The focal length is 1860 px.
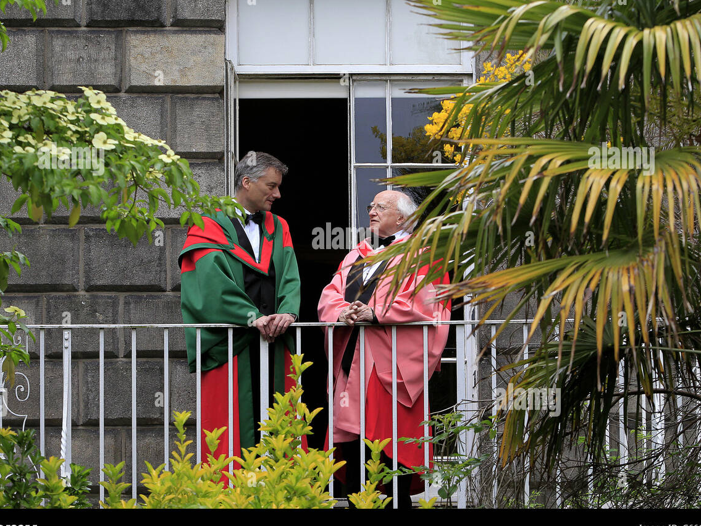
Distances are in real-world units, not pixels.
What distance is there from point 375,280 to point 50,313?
332cm

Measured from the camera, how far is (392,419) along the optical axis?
431 inches

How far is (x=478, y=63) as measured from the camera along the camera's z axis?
14.2 metres

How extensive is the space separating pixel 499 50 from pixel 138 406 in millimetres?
7535

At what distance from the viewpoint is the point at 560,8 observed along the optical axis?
637cm

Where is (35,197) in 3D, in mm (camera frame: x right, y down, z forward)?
(-1094, -227, 6466)

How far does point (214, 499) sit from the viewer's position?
5505mm

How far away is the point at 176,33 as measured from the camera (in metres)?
13.9

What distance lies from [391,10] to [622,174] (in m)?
8.62

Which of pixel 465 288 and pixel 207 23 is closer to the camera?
pixel 465 288

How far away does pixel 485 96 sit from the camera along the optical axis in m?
7.41

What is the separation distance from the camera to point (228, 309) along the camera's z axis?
36.1ft

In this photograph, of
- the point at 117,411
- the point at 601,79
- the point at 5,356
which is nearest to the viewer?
the point at 601,79

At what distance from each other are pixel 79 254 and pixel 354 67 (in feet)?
8.47

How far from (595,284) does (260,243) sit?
6.08 m

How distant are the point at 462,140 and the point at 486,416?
2.47m

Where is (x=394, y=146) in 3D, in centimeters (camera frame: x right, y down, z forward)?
(34, -89, 1421)

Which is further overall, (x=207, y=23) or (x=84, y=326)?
(x=207, y=23)

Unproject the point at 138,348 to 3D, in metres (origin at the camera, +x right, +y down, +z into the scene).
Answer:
(-1.53, 0.62, 13.42)

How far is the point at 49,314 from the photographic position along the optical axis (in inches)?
534

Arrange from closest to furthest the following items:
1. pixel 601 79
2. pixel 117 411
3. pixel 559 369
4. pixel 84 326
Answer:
pixel 601 79, pixel 559 369, pixel 84 326, pixel 117 411

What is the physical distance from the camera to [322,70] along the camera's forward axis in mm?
14410

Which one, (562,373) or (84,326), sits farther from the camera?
(84,326)
